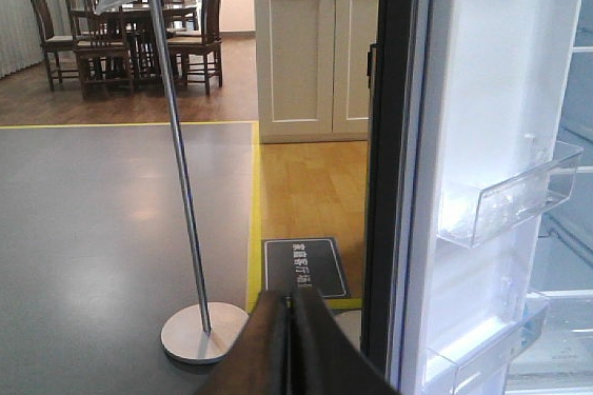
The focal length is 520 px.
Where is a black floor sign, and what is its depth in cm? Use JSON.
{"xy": [295, 262], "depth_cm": 197.2}
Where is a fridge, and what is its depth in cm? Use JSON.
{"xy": [501, 222], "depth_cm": 74.5}
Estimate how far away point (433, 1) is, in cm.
59.5
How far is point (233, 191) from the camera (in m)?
2.649
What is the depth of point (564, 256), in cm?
138.8
